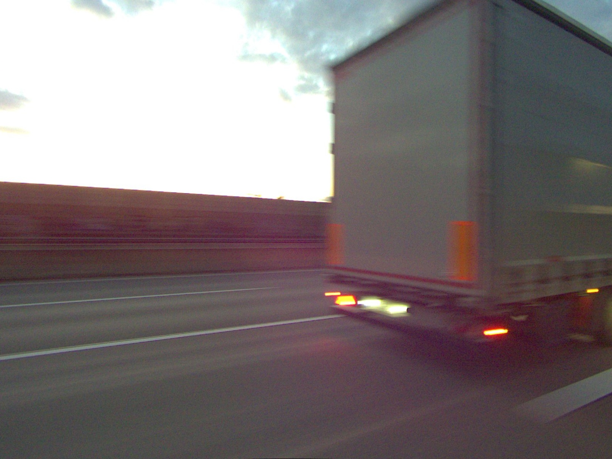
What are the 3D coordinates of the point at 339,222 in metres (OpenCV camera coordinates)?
(0.27, -0.05, 3.00)

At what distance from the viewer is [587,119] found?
469 centimetres

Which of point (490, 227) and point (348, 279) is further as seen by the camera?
point (490, 227)

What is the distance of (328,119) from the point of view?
3116mm

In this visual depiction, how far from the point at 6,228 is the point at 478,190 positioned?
34339 millimetres

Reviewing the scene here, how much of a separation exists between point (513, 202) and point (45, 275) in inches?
474

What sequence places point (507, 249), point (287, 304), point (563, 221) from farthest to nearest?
1. point (563, 221)
2. point (507, 249)
3. point (287, 304)

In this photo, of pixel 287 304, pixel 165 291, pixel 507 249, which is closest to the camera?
pixel 287 304

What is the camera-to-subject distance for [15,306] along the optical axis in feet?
23.2

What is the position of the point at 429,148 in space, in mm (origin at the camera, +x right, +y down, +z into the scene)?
(1012, -641, 3138)

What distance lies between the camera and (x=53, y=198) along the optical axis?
29327 mm

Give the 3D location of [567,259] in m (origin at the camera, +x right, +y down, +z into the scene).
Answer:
(3.06, 0.33, 4.51)

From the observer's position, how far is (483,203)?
3.61 m

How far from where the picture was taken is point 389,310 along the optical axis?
110 inches

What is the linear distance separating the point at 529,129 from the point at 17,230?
34331 millimetres

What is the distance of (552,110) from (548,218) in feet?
3.90

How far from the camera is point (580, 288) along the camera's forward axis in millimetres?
5048

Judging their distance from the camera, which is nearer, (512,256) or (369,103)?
(369,103)

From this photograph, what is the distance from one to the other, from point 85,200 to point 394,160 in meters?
33.5

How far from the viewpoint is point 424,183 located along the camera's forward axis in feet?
10.4

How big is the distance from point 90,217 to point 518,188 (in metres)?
33.5

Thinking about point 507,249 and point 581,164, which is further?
point 581,164

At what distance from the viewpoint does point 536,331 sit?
14.0 feet
